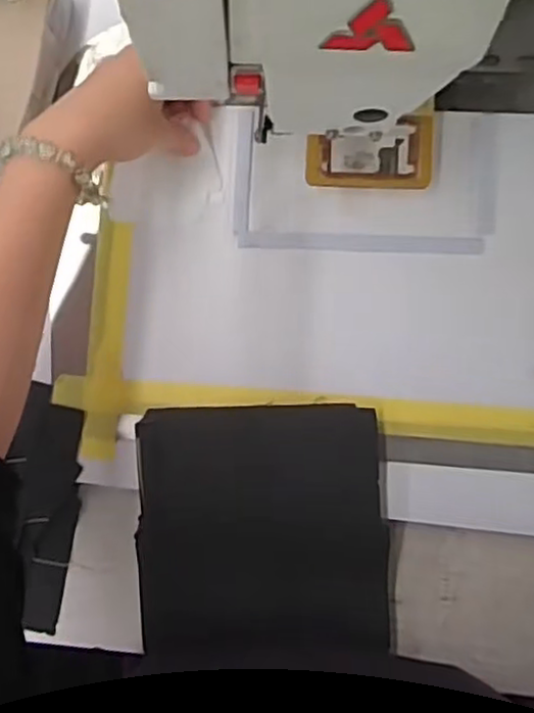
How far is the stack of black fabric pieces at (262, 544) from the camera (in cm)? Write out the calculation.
Edges: (135, 536), (390, 536)
True size ≈ 16.8 cm
Apparent size = 390 - 135 = 255 px
Focal length ≈ 700 px
Distance = focal length × true size / apparent size = 700 × 16.8 / 255 = 46.1 cm
